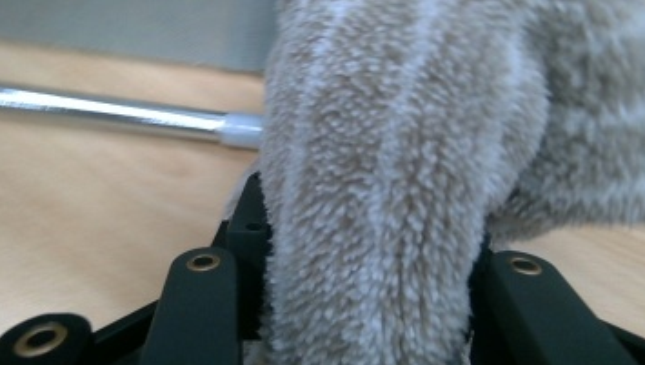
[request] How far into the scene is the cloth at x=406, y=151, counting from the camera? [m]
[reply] About 0.068m from the camera.
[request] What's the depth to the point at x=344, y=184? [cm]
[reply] The camera is 6.9cm from the point at x=344, y=184.
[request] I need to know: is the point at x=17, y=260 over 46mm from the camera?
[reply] yes
